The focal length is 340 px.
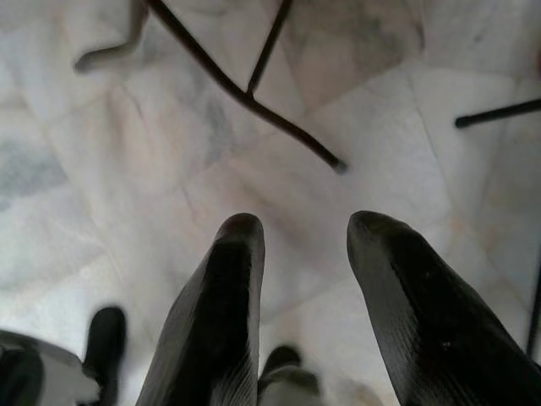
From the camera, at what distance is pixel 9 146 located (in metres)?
0.74

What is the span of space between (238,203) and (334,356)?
0.34 meters

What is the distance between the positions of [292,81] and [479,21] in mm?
518

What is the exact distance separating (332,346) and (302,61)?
602 mm

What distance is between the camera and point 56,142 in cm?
73.9

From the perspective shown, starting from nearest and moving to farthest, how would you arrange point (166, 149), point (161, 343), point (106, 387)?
point (161, 343), point (106, 387), point (166, 149)

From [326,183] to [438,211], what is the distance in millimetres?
227

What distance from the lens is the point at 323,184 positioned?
688 millimetres

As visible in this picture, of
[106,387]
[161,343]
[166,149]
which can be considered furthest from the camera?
[166,149]

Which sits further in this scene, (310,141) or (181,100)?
(181,100)

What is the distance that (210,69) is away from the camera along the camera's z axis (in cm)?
51.3

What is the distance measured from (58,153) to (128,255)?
276 mm

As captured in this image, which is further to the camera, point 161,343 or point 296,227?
point 296,227

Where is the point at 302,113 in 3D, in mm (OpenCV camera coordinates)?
(67, -184, 728)

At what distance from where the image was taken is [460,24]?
84.1 cm

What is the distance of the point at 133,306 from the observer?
25.89 inches

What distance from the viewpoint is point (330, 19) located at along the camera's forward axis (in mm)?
817

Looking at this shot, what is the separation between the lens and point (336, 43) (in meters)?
0.80

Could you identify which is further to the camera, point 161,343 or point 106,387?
point 106,387

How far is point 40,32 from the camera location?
843mm

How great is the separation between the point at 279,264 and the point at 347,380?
24.0 cm

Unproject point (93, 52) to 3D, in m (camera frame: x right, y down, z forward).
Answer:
(-0.352, -0.293, 0.677)

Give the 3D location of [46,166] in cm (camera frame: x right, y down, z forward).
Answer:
(-47.9, -7.3, 72.7)
